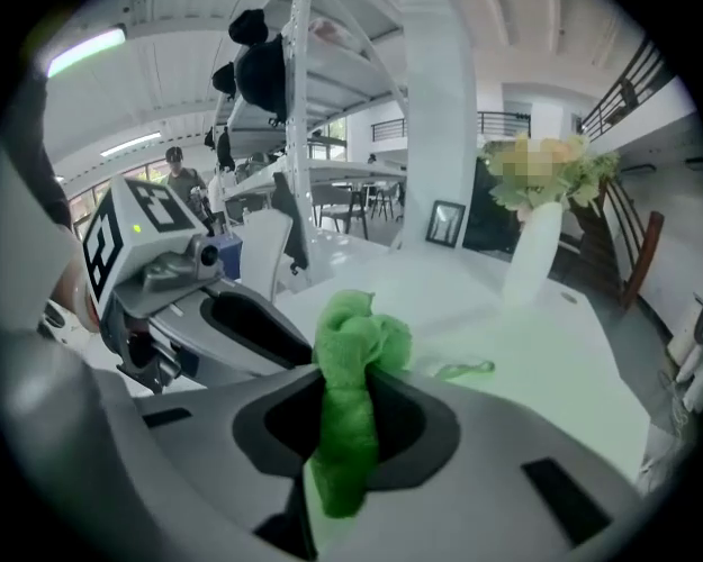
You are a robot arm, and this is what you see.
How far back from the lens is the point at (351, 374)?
8.3 centimeters
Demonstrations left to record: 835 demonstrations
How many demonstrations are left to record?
There are 835 demonstrations left to record.
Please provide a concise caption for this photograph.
A gripper holds a soft green item above a white table in a bright indoor space.
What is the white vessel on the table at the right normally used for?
It is a vase, which is normally used for holding and displaying flowers.
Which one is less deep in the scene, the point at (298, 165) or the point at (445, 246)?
The point at (298, 165)
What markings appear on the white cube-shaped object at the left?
It bears black and white square patterns resembling fiducial markers.
